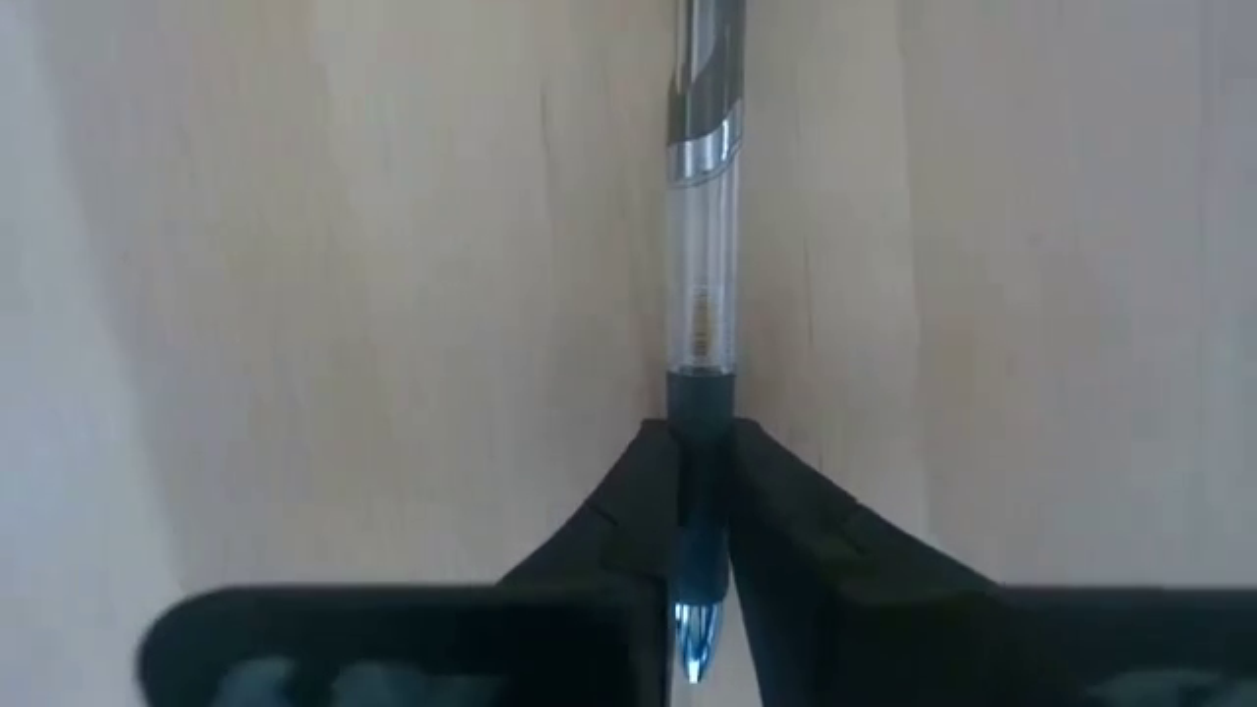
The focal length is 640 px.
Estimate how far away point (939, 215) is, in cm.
10.2
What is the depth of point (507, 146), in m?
0.102
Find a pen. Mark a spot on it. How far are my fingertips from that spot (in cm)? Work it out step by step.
Where the fingertips would meet: at (687, 462), depth ≈ 10.9 cm
Pen: at (704, 99), depth ≈ 9.3 cm
Forward = object depth - fingertip depth = 9.3 - 10.9 = -1.6 cm
Right of the fingertips ≈ 0.1 cm
Down from the fingertips ≈ -5.6 cm
Distance = √(forward² + right² + down²) = √((-1.6)² + 0.1² + (-5.6)²) = 5.8 cm
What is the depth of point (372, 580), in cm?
11.5
